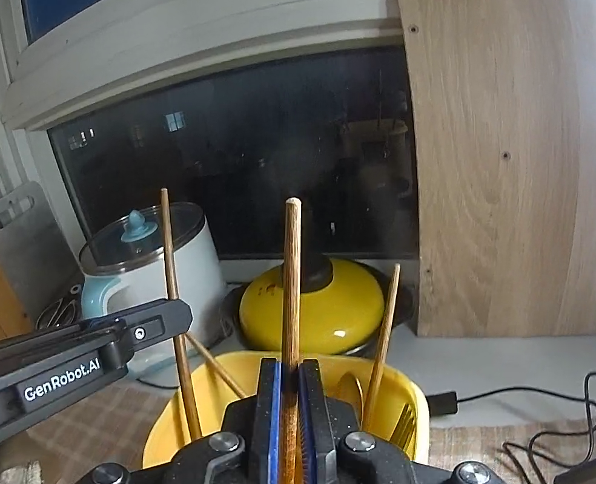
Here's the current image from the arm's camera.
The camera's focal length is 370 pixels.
[INFO] z offset pixel 66,111 from pixel 421,331: 7 cm
[INFO] depth of pixel 458,357: 37 cm
[INFO] spatial distance pixel 66,111 to pixel 458,357: 65 cm
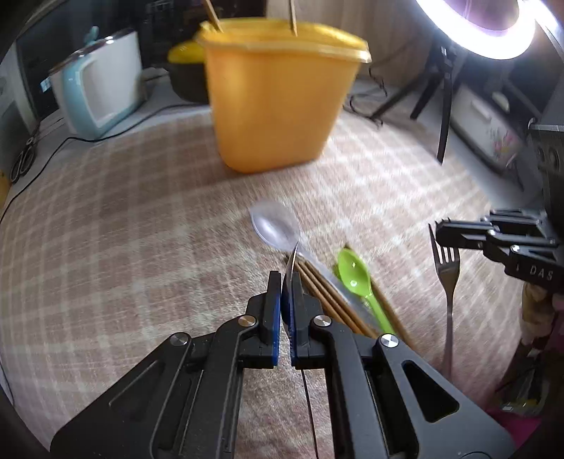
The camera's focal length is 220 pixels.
[INFO] z offset pixel 187,285 from pixel 269,393: 3 cm
[INFO] depth of pixel 306,252: 18 cm
[INFO] spatial distance pixel 232,154 to pixel 208,367: 19 cm
